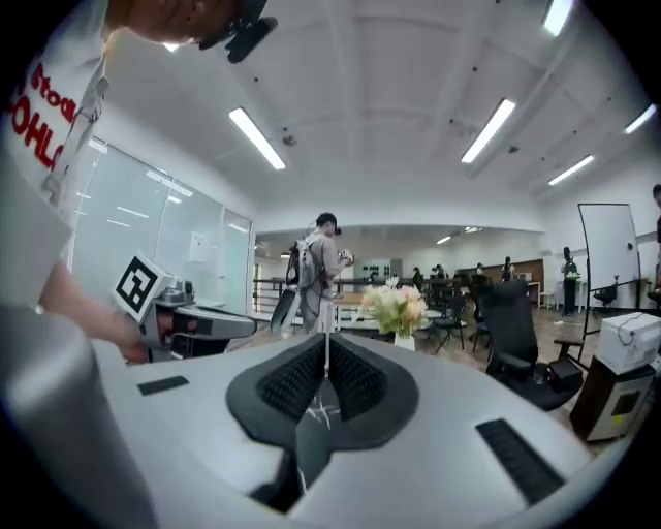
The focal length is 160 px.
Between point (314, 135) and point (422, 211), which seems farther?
point (422, 211)

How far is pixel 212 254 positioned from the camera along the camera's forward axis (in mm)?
2417

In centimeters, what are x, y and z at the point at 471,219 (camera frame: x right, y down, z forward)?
(303.8, -86.6, 262.8)

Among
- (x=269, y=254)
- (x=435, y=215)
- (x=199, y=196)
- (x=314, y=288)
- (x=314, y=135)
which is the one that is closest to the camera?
(x=314, y=288)

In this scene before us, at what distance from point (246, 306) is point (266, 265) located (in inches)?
67.22

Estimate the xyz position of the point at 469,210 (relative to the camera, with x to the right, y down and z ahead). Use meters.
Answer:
(3.022, -1.077, 2.643)

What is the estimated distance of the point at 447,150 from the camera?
93.17 inches

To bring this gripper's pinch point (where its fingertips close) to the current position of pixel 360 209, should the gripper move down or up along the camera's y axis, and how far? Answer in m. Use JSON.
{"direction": "up", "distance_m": 1.119}

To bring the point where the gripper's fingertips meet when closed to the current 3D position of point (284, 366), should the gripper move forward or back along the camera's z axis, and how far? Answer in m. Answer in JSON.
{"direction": "back", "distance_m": 0.043}

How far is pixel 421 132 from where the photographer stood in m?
2.151

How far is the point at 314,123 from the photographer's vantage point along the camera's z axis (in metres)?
2.234

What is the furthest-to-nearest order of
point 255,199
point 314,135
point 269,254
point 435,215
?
point 269,254 → point 255,199 → point 435,215 → point 314,135

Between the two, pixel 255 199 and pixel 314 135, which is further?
pixel 255 199

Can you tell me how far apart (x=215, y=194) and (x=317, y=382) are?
345.6 cm

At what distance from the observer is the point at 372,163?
124.61 inches

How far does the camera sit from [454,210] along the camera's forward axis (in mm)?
2726

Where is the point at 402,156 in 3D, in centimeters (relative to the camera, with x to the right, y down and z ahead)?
(155.8, -224.9, 285.5)

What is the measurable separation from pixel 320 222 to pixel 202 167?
2631 mm

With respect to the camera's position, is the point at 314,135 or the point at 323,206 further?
the point at 323,206

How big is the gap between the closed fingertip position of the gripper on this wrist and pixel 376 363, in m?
0.052

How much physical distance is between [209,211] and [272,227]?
4.856ft

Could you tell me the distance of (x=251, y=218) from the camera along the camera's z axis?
3442 mm

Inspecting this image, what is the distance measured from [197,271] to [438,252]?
5949 mm

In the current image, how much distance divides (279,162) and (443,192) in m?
3.330

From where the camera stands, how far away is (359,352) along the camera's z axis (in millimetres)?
79

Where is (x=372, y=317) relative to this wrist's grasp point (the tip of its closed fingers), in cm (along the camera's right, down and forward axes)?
(11.9, 10.4, 29.0)

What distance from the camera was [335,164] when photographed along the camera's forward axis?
3291 mm
